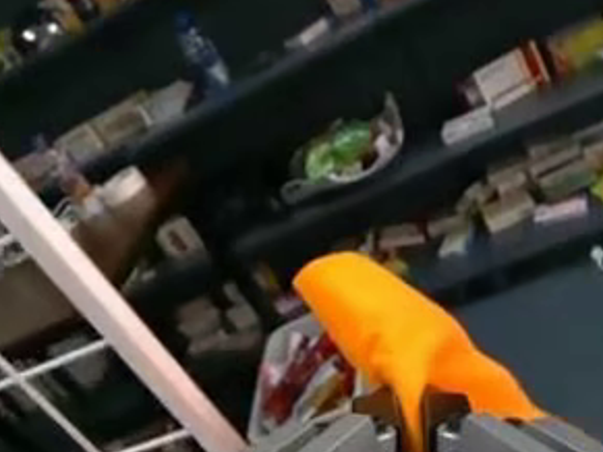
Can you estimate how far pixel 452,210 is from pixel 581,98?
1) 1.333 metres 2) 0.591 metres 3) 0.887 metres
2
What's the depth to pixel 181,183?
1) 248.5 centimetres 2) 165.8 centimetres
2
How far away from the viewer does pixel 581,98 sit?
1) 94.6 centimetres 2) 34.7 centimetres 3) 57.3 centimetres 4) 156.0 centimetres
4
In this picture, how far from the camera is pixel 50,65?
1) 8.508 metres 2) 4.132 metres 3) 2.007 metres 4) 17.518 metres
3
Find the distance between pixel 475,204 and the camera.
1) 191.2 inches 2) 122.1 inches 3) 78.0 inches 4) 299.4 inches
3
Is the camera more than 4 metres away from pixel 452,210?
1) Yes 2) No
2
